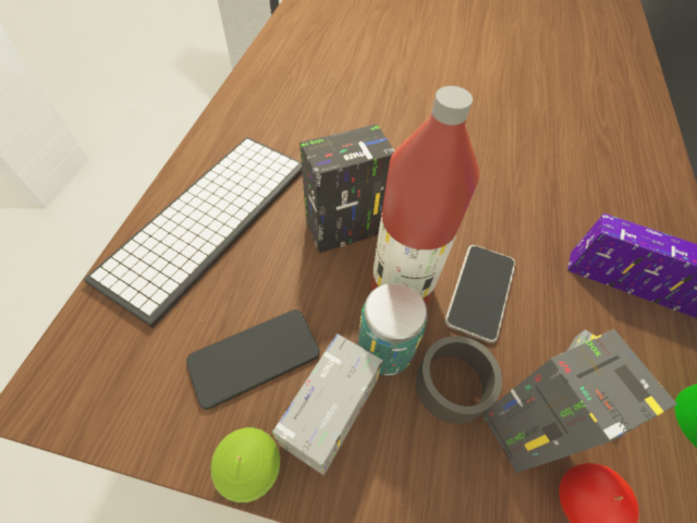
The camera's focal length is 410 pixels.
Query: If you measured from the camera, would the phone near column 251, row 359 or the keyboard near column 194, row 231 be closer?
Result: the phone
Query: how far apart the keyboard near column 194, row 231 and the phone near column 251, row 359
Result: 22.3 cm
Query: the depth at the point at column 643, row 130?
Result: 81.2 cm
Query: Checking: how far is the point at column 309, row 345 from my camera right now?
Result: 53.4 cm
